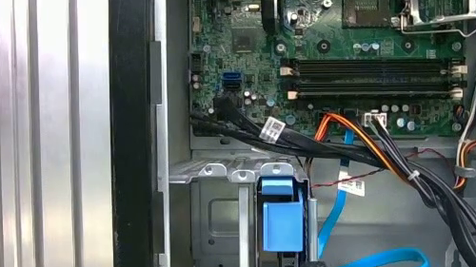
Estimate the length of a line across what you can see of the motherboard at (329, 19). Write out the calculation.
Actual span ≈ 22.8 cm
Edge pixels: (191, 19), (458, 19)
Span in pixels = 458 - 191 = 267 px
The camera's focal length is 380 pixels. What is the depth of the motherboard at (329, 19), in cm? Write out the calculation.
Distance = focal length * actual span / span in pixels = 380 * 22.8 / 267 = 32.4 cm
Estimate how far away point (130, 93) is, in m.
0.18
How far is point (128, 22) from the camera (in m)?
0.18
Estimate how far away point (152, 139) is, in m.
0.19
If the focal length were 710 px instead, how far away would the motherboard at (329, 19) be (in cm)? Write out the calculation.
Distance = focal length * actual span / span in pixels = 710 * 22.8 / 267 = 60.6 cm
